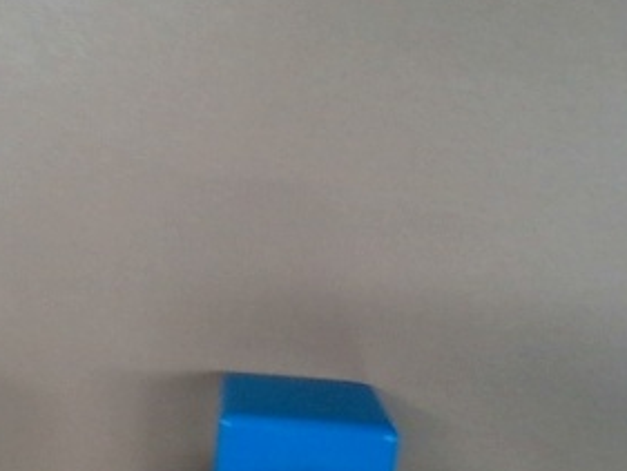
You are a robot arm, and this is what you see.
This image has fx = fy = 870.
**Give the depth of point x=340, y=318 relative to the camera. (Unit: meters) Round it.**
approx. 0.28 meters

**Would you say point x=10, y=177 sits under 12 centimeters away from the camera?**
no

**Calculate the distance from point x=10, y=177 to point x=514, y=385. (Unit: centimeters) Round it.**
approx. 18 centimeters

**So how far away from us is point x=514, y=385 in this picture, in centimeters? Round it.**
approx. 29 centimeters

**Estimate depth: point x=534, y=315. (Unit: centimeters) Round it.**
approx. 29 centimeters

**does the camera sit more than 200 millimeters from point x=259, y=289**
yes

